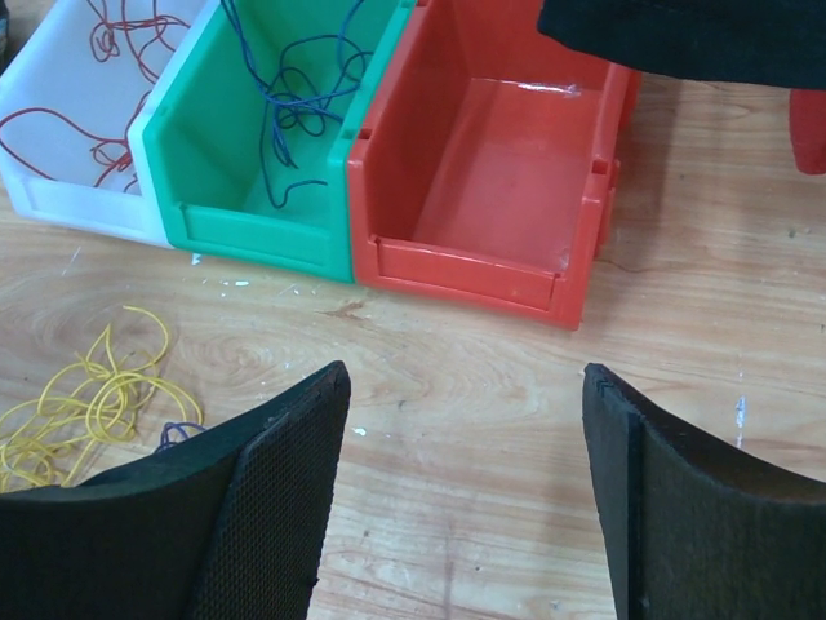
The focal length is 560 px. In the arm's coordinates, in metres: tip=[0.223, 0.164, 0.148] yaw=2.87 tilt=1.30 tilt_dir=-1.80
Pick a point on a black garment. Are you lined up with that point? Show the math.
Black garment: at (793, 44)
Spot straight below the gripper: (523, 462)
Offset right in the image ≈ 0.084 m
Offset up in the image ≈ 0.063 m
Image right, in the arm's axes = (cos(yaw), sin(yaw)) = (cos(2.87), sin(2.87)) = (-0.963, 0.268)
Image up, in the arm's axes = (-sin(yaw), cos(yaw)) = (-0.268, -0.963)
Move = offset right * image right + offset up * image up = 0.084 * (-0.963, 0.268) + 0.063 * (-0.268, -0.963) = (-0.098, -0.038) m
New position = tip + move = (0.223, 0.164) + (-0.098, -0.038) = (0.125, 0.126) m
Length of the move = sqrt((-0.098)^2 + (-0.038)^2) = 0.105 m
Lined up (within 0.02 m)? 0.105 >= 0.02, so no
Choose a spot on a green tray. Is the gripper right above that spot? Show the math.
Green tray: at (222, 218)
Spot straight below the gripper: (523, 462)
Offset right in the image ≈ -0.156 m
Offset up in the image ≈ 0.126 m
Image right, in the arm's axes = (cos(yaw), sin(yaw)) = (cos(2.87), sin(2.87)) = (-0.963, 0.268)
Image up, in the arm's axes = (-sin(yaw), cos(yaw)) = (-0.268, -0.963)
Move = offset right * image right + offset up * image up = -0.156 * (-0.963, 0.268) + 0.126 * (-0.268, -0.963) = (0.116, -0.163) m
New position = tip + move = (0.223, 0.164) + (0.116, -0.163) = (0.339, 0.001) m
Length of the move = sqrt(0.116^2 + (-0.163)^2) = 0.200 m
Lined up (within 0.02 m)? 0.200 >= 0.02, so no
